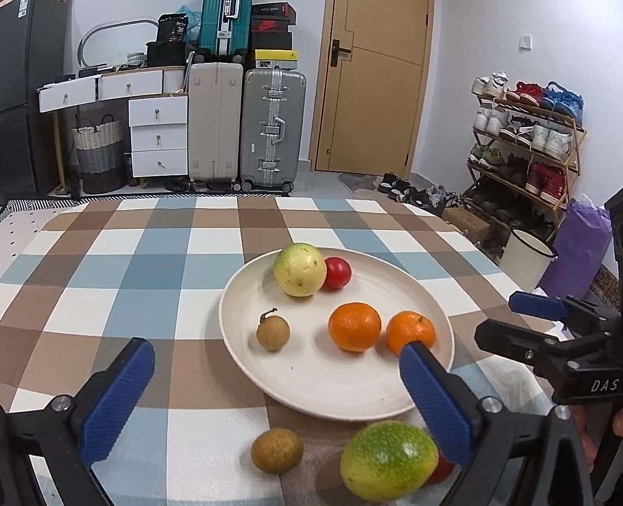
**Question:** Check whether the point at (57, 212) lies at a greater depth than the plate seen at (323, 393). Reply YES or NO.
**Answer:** YES

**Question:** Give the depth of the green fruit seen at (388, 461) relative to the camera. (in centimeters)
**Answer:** 13.3 cm

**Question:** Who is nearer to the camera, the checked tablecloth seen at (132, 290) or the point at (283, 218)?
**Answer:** the checked tablecloth seen at (132, 290)

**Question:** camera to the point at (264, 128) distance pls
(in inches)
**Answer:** 70.9 in

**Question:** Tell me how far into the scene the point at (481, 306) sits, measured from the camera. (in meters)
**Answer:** 0.369 m

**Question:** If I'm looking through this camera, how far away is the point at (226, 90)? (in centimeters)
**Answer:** 161.9 cm

